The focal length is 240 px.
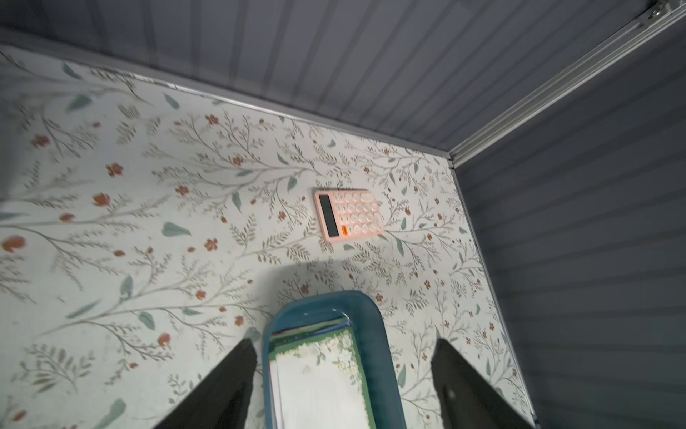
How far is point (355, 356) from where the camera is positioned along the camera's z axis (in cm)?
35.3

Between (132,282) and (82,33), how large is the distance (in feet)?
1.087

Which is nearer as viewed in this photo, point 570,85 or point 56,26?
point 56,26

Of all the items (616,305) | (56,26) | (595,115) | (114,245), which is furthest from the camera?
(595,115)

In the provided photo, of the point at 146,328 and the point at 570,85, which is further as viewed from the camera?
the point at 570,85

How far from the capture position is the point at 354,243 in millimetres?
437

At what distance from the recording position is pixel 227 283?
31.3cm

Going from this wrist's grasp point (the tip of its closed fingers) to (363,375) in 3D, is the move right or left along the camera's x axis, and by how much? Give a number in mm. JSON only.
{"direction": "right", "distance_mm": 30}

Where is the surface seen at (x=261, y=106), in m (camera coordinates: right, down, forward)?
(-0.149, -0.185, 0.442)

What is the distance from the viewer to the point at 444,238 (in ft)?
1.863

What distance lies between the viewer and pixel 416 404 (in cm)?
38.5

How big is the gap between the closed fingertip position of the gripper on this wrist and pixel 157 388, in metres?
0.270

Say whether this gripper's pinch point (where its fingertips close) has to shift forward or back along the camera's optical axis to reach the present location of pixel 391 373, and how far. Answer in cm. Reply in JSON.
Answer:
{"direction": "forward", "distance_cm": 22.1}

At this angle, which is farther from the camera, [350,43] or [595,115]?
[595,115]

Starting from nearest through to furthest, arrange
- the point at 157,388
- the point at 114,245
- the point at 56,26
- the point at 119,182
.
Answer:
the point at 157,388
the point at 114,245
the point at 119,182
the point at 56,26

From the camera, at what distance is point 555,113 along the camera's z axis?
1.842 feet

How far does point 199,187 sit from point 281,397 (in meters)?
0.277

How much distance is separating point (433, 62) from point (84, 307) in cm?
60.6

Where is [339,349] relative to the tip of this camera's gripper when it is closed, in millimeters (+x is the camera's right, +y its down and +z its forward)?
(-4, 132, 250)

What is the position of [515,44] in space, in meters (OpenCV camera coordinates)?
(0.328, -0.301, 0.456)

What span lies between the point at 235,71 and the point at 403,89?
0.328 metres

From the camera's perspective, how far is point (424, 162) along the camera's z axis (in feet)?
2.093

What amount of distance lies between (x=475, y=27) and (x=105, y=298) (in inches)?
24.86

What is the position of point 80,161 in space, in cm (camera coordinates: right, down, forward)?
(-30.8, -5.8, 28.3)

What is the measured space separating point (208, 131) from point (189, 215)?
0.134 metres

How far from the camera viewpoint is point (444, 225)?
58.5cm

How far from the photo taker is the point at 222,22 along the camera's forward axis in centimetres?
34.5
